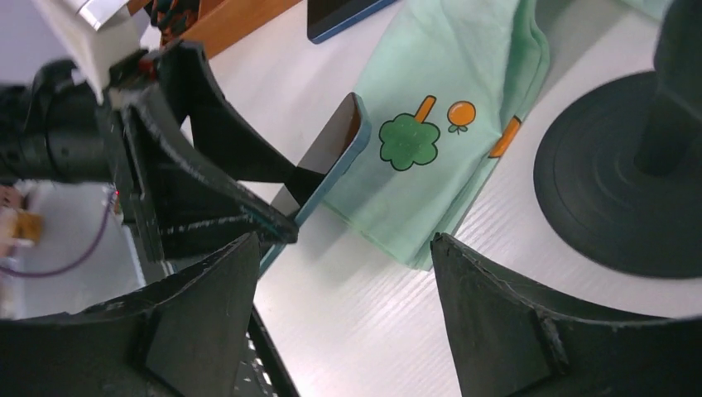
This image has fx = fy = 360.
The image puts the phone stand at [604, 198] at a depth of 7.4 in.
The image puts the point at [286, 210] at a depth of 9.5 in.
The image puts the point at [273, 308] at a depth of 12.8 in.
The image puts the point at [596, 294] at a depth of 7.6 in.
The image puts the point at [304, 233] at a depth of 12.7 in.
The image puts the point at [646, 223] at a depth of 7.0 in.
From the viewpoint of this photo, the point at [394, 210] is 10.5 in away.
